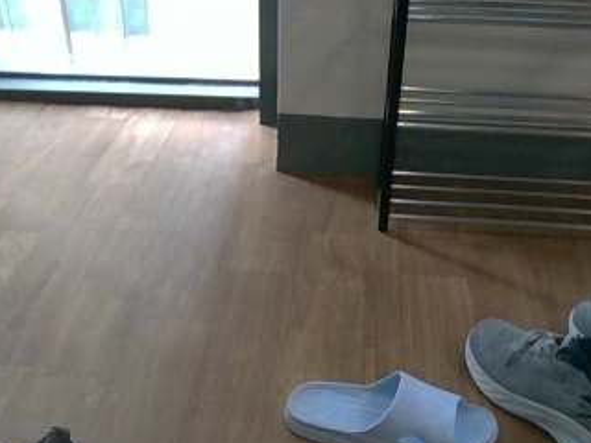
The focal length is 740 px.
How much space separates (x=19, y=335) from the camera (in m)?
0.978

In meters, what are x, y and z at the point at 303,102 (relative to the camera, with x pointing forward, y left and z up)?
(1.366, -0.016, 0.212)

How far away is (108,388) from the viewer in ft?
2.874

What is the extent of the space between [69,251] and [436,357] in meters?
0.607

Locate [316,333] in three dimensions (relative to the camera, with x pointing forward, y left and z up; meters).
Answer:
(0.972, -0.028, -0.149)

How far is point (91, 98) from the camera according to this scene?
181.4 cm

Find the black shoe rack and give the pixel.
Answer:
[558, 48]

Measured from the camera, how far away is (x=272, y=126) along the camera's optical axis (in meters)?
1.663

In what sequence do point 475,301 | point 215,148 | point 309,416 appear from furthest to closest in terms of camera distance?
point 215,148, point 475,301, point 309,416

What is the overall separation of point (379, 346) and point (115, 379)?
33.6 cm

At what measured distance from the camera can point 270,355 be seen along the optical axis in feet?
3.056

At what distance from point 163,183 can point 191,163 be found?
106 millimetres

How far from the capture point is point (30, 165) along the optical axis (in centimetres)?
149.0

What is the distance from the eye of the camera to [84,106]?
180.6 centimetres

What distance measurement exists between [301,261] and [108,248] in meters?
0.314

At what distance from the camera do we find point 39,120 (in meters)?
1.718

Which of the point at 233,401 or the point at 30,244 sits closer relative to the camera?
the point at 233,401

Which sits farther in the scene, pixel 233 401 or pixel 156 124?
pixel 156 124
